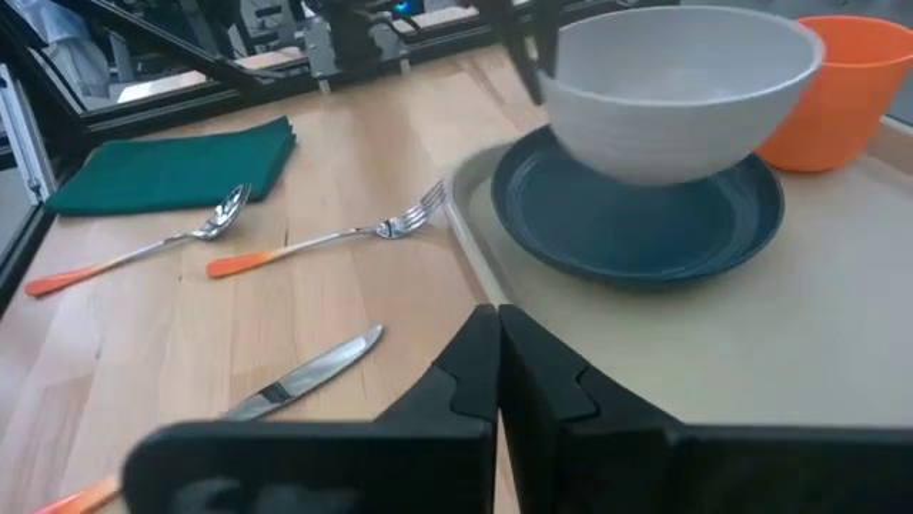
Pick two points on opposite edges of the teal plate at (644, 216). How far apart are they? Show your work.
Actual size ≈ 18.7 cm
Opposite edges: (491, 195), (775, 232)
Size in pixels = sqrt((775 - 491)^2 + (232 - 195)^2) = 286 px
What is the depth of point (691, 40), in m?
0.308
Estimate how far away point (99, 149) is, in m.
0.548
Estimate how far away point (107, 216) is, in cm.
45.3
